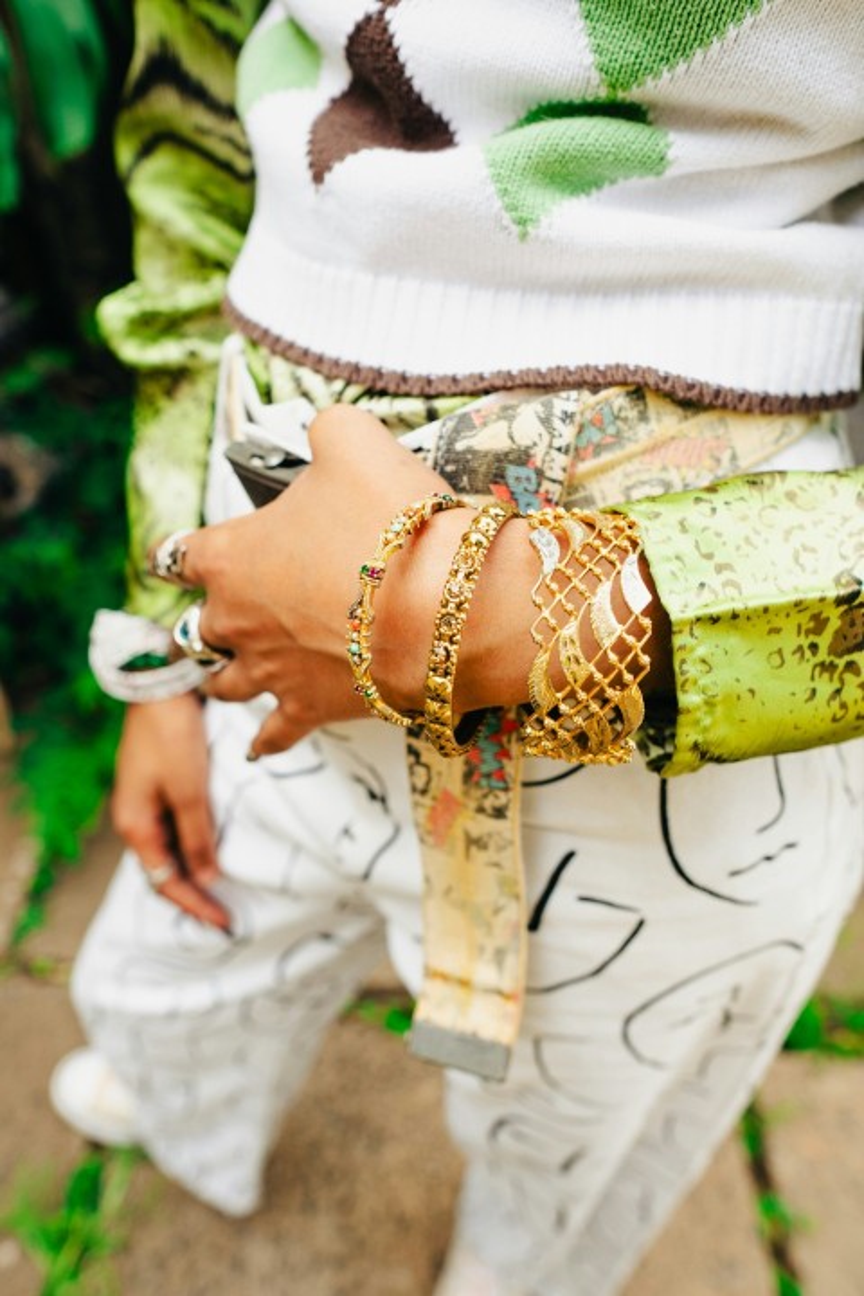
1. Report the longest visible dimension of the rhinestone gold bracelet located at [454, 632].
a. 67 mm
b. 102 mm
a
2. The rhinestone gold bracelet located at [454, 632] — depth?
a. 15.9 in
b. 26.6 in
a
